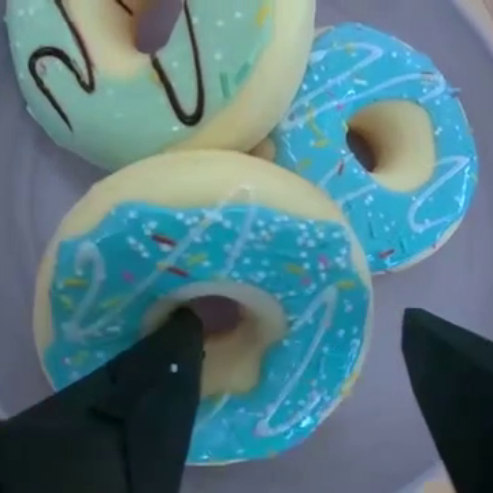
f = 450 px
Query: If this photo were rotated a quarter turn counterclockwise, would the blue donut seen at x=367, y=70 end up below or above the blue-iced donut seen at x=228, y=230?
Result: above
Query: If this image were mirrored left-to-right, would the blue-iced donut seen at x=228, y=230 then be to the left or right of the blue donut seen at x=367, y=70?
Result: right
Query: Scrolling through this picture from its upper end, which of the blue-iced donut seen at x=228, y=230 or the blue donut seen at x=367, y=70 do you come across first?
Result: the blue donut
